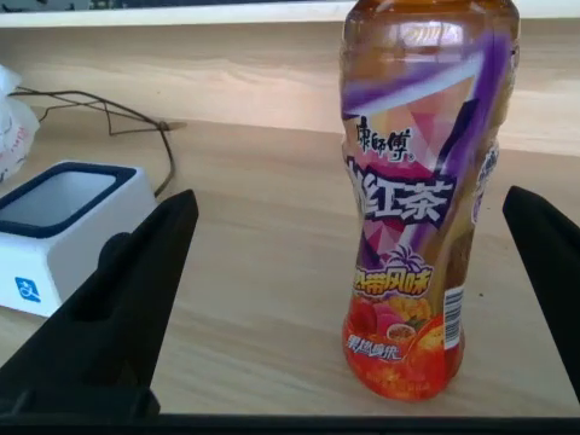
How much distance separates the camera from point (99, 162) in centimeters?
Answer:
54.6 centimeters
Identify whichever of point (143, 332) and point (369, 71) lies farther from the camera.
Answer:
point (369, 71)
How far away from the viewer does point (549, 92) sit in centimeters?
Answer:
41.8 centimeters
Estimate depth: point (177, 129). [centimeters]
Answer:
64.4 centimeters
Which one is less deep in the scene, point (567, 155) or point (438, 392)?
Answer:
point (438, 392)
